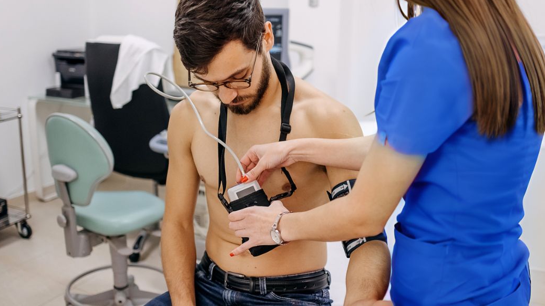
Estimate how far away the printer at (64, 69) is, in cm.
351.8
